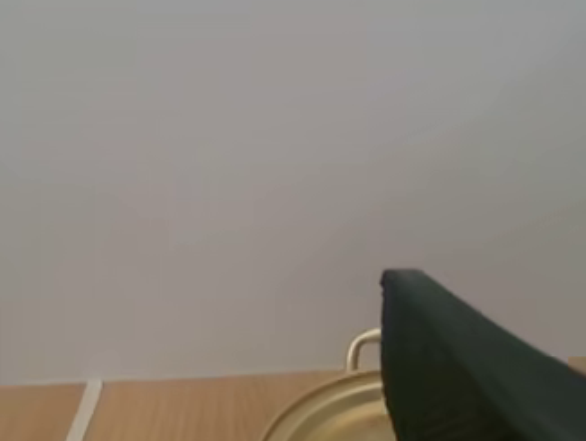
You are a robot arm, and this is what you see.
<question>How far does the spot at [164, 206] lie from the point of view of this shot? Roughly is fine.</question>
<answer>489 mm.</answer>
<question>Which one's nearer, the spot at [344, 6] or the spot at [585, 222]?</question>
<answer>The spot at [344, 6] sits closer.</answer>
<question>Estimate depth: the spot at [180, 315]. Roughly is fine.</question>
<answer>Close to 524 mm.</answer>
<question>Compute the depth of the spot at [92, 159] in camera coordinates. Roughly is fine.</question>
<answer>Estimated at 473 mm.</answer>
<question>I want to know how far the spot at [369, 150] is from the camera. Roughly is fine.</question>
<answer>I'd say 480 mm.</answer>
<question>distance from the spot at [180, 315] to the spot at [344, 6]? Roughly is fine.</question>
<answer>Straight line: 252 mm.</answer>
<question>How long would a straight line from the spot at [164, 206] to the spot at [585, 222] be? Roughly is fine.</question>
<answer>Roughly 299 mm in a straight line.</answer>
